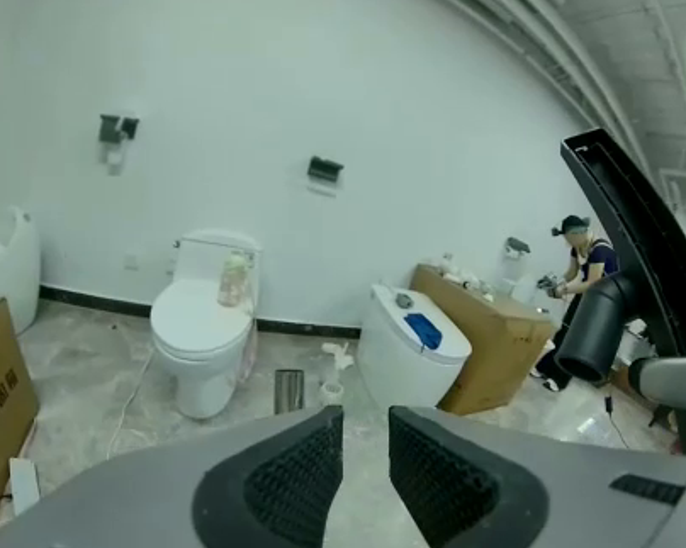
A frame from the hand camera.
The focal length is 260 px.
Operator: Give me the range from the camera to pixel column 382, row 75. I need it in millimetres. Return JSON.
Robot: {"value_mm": 1230}
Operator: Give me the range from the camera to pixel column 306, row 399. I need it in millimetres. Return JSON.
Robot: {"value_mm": 1127}
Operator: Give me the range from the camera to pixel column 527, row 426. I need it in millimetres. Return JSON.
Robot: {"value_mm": 1170}
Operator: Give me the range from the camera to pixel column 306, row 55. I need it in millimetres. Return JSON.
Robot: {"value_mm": 1103}
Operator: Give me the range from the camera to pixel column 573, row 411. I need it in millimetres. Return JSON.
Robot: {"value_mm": 1347}
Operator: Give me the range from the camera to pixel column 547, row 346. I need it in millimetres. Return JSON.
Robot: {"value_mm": 1466}
